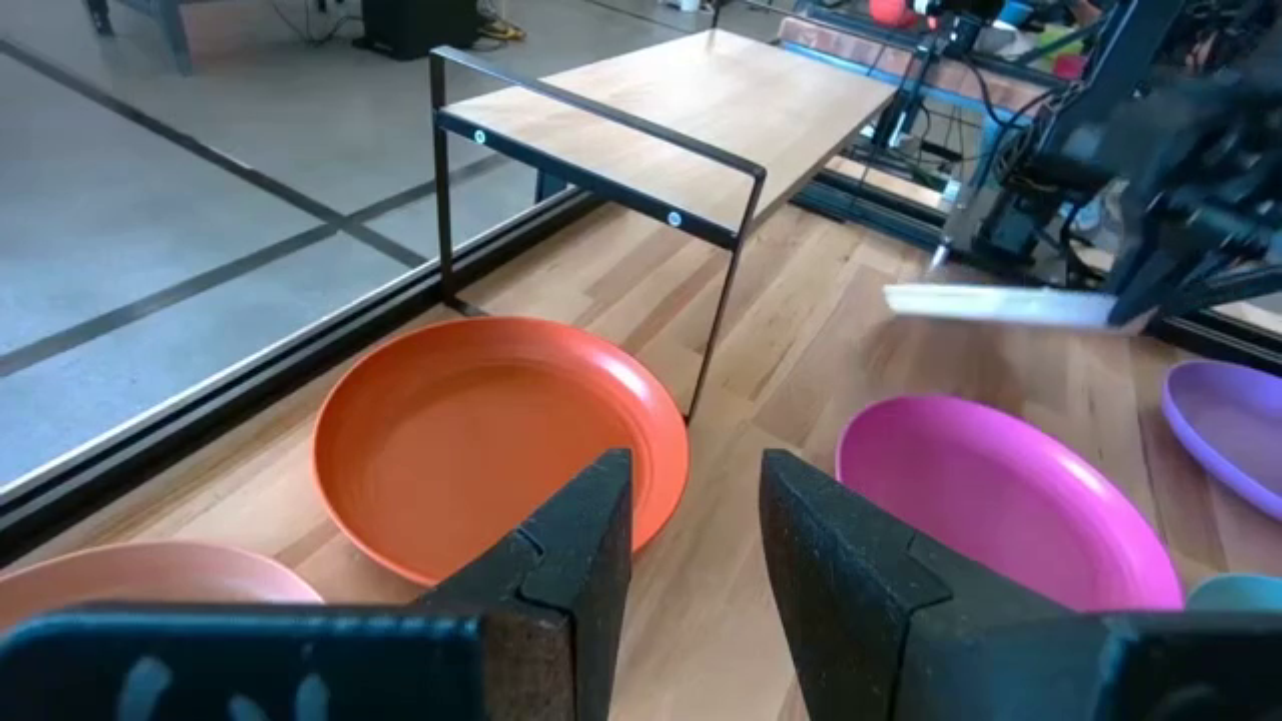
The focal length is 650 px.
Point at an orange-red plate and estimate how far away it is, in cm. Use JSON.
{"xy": [487, 403], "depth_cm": 39.9}
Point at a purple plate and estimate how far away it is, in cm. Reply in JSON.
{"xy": [1222, 399], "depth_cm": 55.2}
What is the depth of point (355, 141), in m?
2.698
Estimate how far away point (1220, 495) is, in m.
0.462
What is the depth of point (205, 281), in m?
1.809
